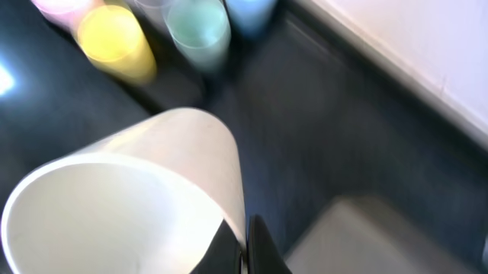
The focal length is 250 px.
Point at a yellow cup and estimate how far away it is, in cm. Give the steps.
Pixel: (110, 39)
Endpoints: (90, 61), (142, 33)
Size in the image = √((142 - 90)² + (61 - 33)²) = 59 px
Physical size ≈ 7.2 cm
Distance = focal length · physical size / size in the image = 250 · 7.2 / 59 = 30.5 cm
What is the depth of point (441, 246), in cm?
35.7
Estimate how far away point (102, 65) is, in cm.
31.5
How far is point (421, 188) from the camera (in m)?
0.364
